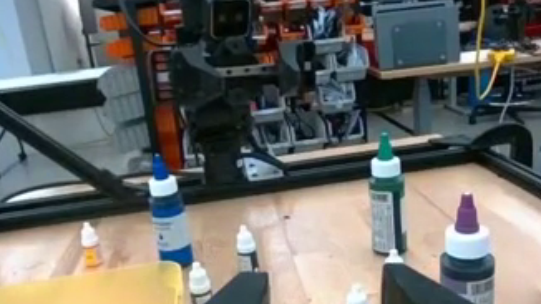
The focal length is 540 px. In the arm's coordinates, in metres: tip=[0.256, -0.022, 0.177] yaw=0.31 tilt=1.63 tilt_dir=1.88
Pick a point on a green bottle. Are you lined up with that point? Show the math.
Green bottle: at (389, 181)
Going straight down, the gripper lands: below the picture
Gap right in the picture: about 0.083 m
Gap up in the picture: about 0.391 m
Picture right, in the arm's axes = (cos(yaw), sin(yaw)) = (cos(0.31), sin(0.31)) = (0.952, 0.305)
Picture up, in the arm's axes = (-sin(yaw), cos(yaw)) = (-0.305, 0.952)
Move = gap right * picture right + gap up * picture up = 0.083 * (0.952, 0.305) + 0.391 * (-0.305, 0.952) = (-0.040, 0.398) m
Goal = tip + move = (0.256, -0.022) + (-0.040, 0.398) = (0.216, 0.376) m
Length of the move = sqrt((-0.040)^2 + 0.398^2) = 0.400 m
Lined up (within 0.02 m)? 0.400 >= 0.02, so no
